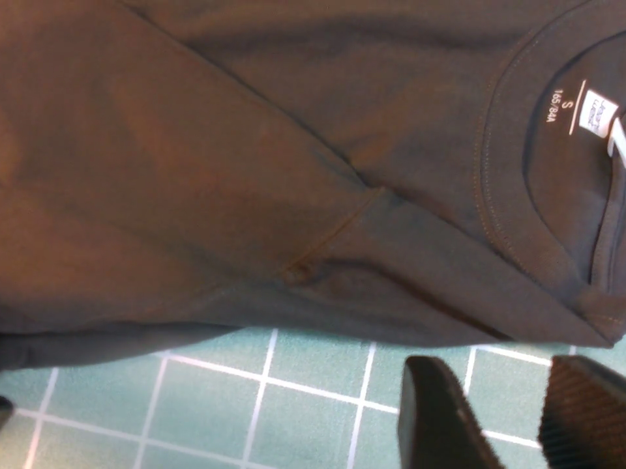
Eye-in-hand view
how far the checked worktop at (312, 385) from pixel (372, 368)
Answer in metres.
Approx. 0.030 metres.
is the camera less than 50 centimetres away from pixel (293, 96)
Yes.
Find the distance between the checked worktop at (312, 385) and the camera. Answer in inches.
Approx. 11.2 inches.
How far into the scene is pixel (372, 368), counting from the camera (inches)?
Approx. 11.4 inches.
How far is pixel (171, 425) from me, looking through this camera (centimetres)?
Approx. 27.7 centimetres.
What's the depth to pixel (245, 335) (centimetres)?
Approx. 28.7 centimetres.
